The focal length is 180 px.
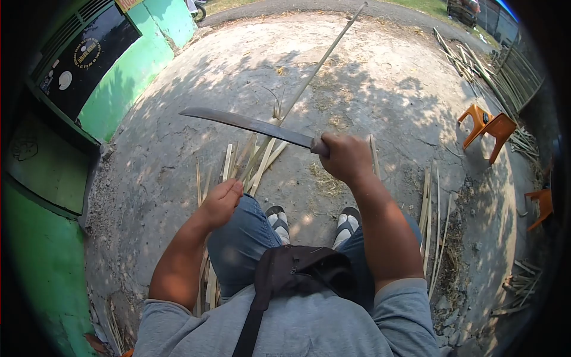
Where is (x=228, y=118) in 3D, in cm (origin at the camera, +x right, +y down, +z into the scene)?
(-11.4, -12.4, 33.2)

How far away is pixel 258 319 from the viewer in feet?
0.677

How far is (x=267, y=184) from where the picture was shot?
34.04 inches

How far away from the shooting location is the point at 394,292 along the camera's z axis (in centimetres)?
22.8

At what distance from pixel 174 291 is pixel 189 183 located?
0.762 meters

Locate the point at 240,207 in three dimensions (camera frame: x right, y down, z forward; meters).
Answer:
(-0.110, 0.062, 0.431)

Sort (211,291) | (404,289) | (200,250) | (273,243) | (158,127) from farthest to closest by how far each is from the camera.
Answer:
(158,127), (211,291), (273,243), (200,250), (404,289)

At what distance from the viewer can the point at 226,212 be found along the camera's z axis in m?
0.307

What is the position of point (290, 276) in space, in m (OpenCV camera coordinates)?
(0.007, 0.168, 0.294)

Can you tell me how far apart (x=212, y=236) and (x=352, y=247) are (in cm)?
34.1

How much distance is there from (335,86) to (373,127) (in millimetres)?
386

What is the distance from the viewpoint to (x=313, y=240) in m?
0.759

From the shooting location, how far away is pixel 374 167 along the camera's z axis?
82.7 cm

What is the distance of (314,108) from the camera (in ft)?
3.294

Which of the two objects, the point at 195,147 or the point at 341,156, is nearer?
the point at 341,156

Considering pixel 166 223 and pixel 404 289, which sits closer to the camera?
pixel 404 289

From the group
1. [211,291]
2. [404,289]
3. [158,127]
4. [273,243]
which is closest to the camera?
[404,289]

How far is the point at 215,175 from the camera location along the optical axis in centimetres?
89.6

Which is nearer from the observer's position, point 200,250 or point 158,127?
point 200,250

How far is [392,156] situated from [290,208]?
0.597 meters

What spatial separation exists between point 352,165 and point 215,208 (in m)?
0.255

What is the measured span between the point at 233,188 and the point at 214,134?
2.693 ft

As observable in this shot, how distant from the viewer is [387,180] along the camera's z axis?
0.803 metres
